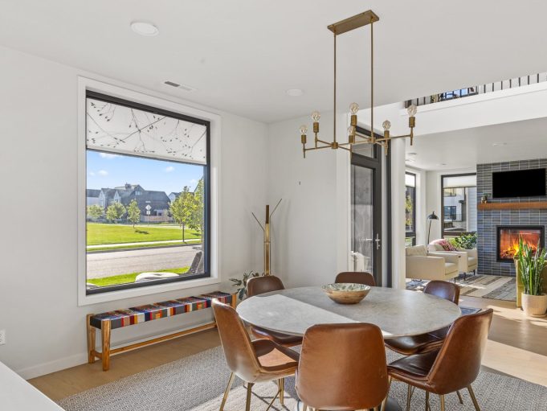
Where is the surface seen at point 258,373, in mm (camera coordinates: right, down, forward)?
(-72, 870, 2049)

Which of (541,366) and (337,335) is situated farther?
(541,366)

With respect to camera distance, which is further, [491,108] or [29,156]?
[491,108]

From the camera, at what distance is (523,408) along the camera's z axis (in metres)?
2.47

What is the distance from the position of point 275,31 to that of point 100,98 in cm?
199

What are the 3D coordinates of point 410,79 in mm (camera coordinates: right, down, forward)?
(1327, -1208, 3747)

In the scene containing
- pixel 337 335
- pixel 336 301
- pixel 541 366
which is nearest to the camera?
pixel 337 335

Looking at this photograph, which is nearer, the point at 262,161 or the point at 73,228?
the point at 73,228

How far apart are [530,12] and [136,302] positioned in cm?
412

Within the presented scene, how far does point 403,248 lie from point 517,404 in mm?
3426

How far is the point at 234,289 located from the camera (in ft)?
16.5

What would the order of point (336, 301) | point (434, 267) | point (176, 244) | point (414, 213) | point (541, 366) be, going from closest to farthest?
point (336, 301) < point (541, 366) < point (176, 244) < point (434, 267) < point (414, 213)

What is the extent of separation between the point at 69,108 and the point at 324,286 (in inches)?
106

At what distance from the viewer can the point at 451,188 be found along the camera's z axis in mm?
10125

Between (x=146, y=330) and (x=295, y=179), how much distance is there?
2447mm

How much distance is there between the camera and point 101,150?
13.3 ft

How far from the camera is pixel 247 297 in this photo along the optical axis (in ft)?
10.7

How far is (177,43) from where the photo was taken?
3192mm

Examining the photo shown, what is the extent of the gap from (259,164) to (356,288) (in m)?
2.94

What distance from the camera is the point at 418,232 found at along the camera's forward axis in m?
10.3

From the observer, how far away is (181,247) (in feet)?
15.4

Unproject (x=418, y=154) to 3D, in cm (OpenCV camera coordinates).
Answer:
(283, -98, 752)

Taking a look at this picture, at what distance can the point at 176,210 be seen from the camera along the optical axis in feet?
15.2
